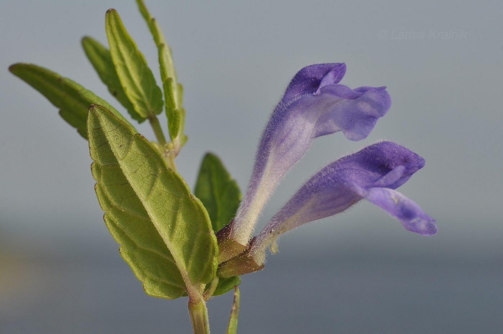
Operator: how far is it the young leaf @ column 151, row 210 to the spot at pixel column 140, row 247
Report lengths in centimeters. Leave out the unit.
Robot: 0.4
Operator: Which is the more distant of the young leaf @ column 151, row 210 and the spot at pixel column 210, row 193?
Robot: spot at pixel column 210, row 193
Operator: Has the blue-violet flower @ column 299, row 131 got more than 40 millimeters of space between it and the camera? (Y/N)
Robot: Y.
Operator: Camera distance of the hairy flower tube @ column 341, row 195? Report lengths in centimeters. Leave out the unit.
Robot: 6.5
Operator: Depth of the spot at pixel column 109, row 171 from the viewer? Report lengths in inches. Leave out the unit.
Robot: 2.4
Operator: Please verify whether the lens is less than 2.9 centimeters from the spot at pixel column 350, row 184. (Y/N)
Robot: N.
